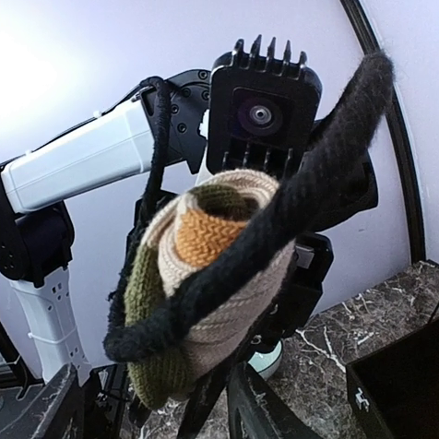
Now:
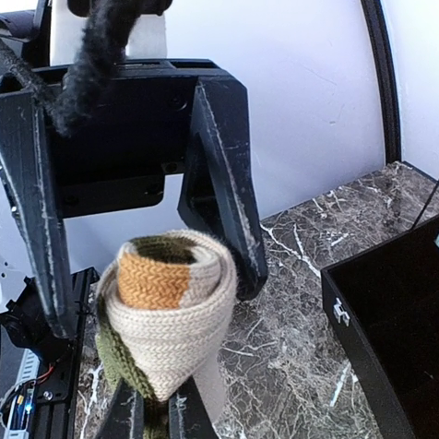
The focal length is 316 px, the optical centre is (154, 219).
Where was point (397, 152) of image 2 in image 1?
[422, 252]
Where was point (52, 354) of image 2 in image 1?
[90, 432]
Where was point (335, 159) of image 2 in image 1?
[363, 264]
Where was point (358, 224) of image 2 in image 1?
[383, 323]
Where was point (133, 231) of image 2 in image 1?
hidden
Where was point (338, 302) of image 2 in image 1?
[359, 392]
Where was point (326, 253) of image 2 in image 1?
[353, 351]
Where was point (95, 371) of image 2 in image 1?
out of view
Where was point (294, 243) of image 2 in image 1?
[324, 344]
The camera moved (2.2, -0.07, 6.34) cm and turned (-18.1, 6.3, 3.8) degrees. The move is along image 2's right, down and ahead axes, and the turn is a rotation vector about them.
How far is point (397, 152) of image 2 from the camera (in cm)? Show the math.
Match in image 1: (422, 252)
Lens distortion: too large to triangulate
Depth by eye ≈ 54.4 cm
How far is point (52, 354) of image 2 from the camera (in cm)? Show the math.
Match in image 1: (90, 432)
Lens distortion: too large to triangulate
Depth by eye ≈ 45.2 cm
